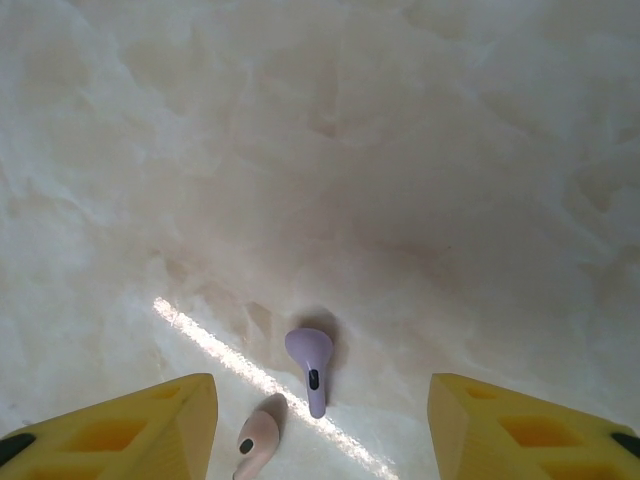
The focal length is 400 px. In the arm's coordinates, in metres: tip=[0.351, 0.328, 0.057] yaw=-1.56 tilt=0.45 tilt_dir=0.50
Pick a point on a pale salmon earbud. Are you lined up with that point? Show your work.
Pale salmon earbud: pixel (255, 442)
Where the gripper would land: (350, 337)
Gap right in the picture ≈ -0.030 m
Gap up in the picture ≈ -0.035 m
Picture right, in the arm's axes = (cos(yaw), sin(yaw)) = (cos(-1.56), sin(-1.56)) = (0.011, -1.000)
Picture up, in the arm's axes = (-sin(yaw), cos(yaw)) = (1.000, 0.011)
Move = gap right × picture right + gap up × picture up = -0.030 × (0.011, -1.000) + (-0.035) × (1.000, 0.011) = (-0.035, 0.030) m
Goal = tip + move = (0.351, 0.328) + (-0.035, 0.030) = (0.316, 0.358) m
Length of the move = √((-0.035)² + 0.030²) = 0.046 m
Lined up (within 0.02 m)? 0.046 ≥ 0.02, so no
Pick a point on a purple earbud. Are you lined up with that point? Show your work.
Purple earbud: pixel (310, 365)
Where the gripper would land: (350, 337)
Gap right in the picture ≈ -0.011 m
Gap up in the picture ≈ -0.006 m
Picture right, in the arm's axes = (cos(yaw), sin(yaw)) = (cos(-1.56), sin(-1.56)) = (0.011, -1.000)
Picture up, in the arm's axes = (-sin(yaw), cos(yaw)) = (1.000, 0.011)
Move = gap right × picture right + gap up × picture up = -0.011 × (0.011, -1.000) + (-0.006) × (1.000, 0.011) = (-0.006, 0.011) m
Goal = tip + move = (0.351, 0.328) + (-0.006, 0.011) = (0.345, 0.339) m
Length of the move = √((-0.006)² + 0.011²) = 0.013 m
Lined up (within 0.02 m)? 0.013 < 0.02, so yes
